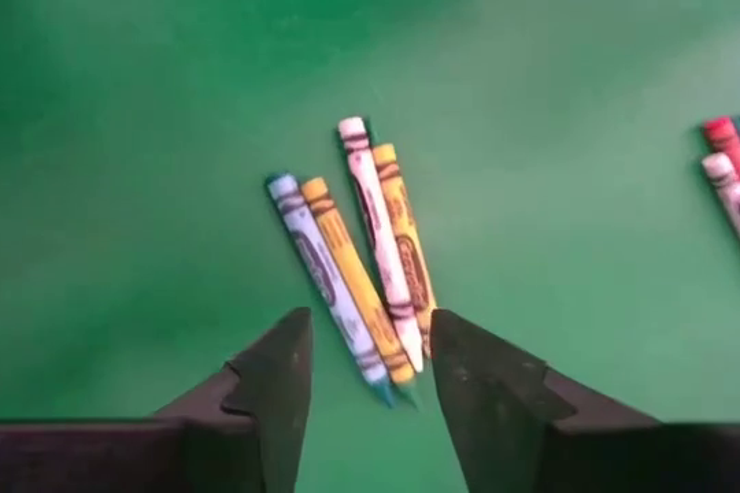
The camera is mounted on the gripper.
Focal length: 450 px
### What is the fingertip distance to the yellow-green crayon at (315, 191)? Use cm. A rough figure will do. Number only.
6

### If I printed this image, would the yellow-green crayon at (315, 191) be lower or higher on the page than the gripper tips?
higher

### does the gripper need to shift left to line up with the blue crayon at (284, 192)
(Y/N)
Y

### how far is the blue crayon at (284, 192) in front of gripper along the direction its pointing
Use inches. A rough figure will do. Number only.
2

